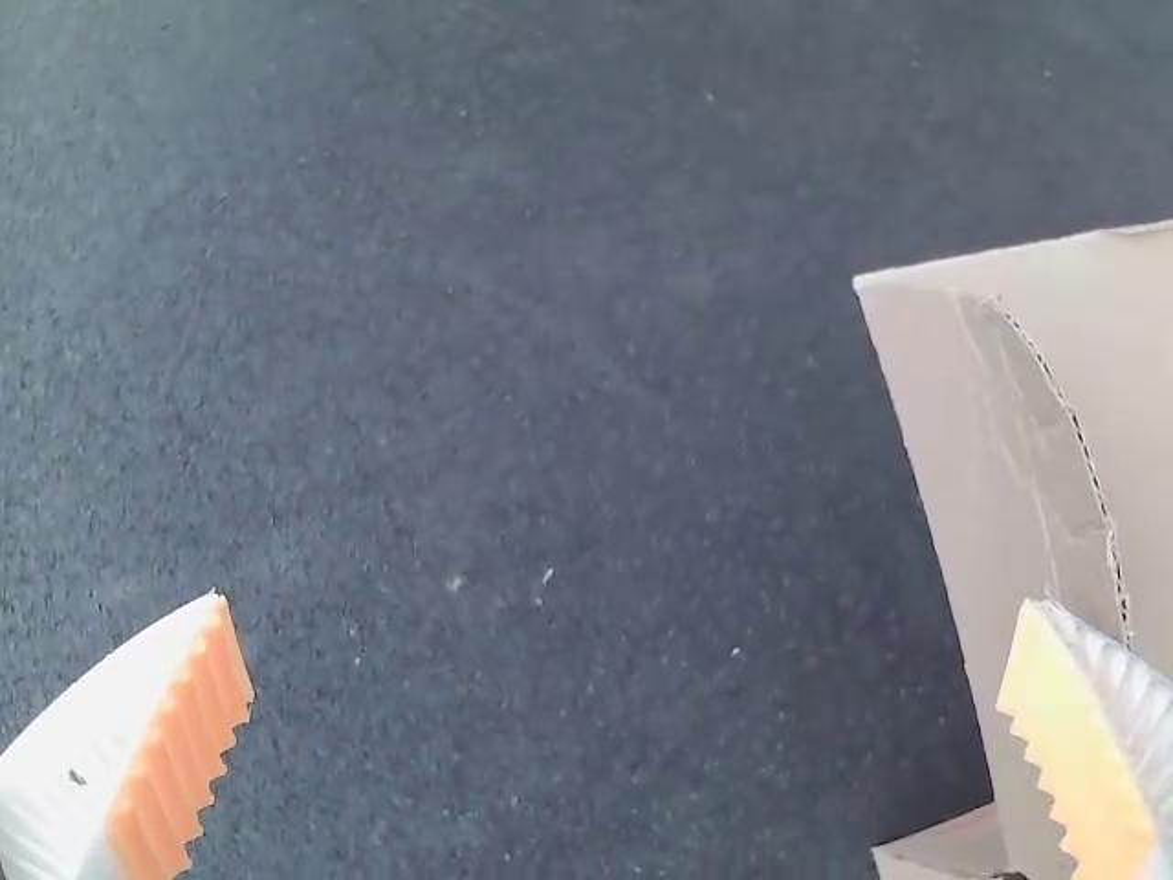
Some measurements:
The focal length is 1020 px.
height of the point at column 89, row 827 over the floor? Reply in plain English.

It's 18.8cm up.

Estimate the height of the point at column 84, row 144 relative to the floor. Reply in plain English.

It's 0.0cm up.

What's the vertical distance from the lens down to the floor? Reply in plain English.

It's 27.7cm up.

